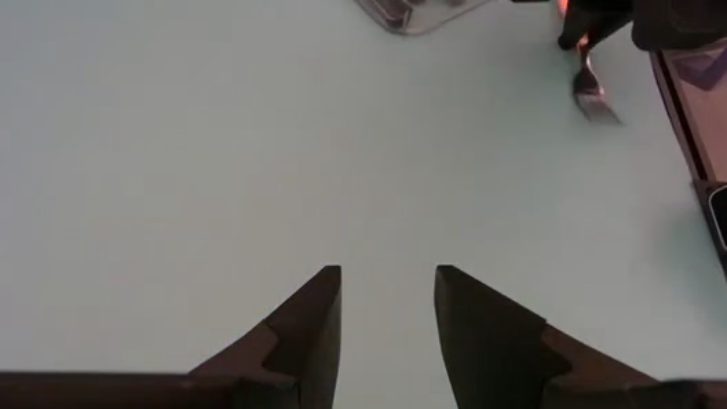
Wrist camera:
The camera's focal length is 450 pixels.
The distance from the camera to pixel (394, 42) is 361 mm.
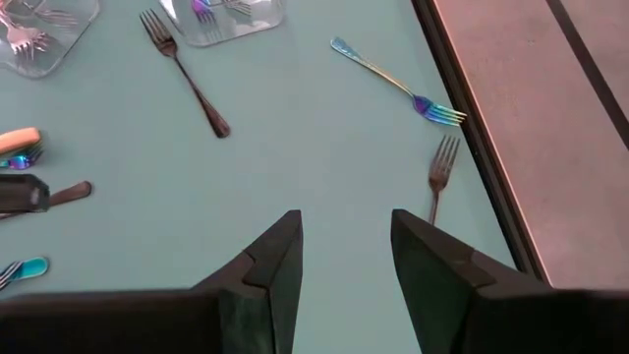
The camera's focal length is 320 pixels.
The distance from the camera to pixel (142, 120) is 401 mm.
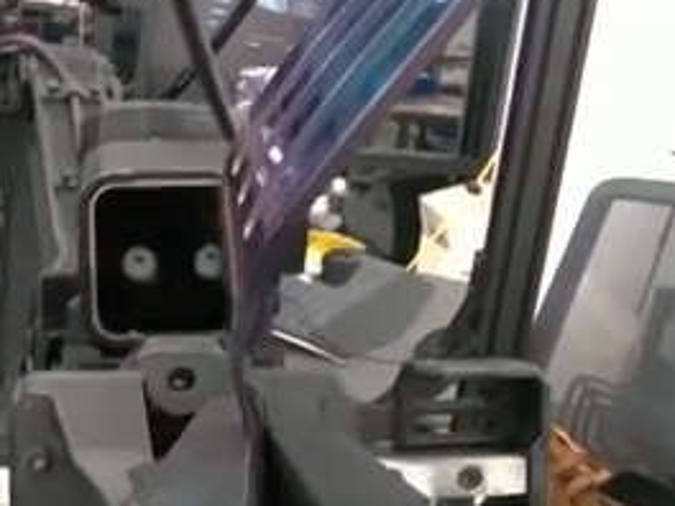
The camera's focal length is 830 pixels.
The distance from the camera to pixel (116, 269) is 214 mm.
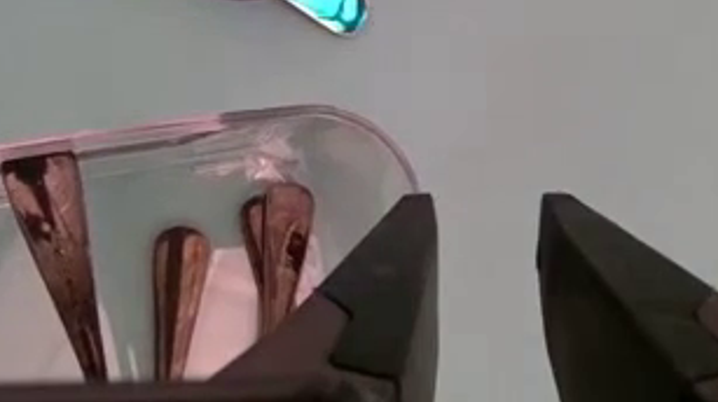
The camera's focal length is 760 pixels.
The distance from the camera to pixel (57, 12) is 280 mm.
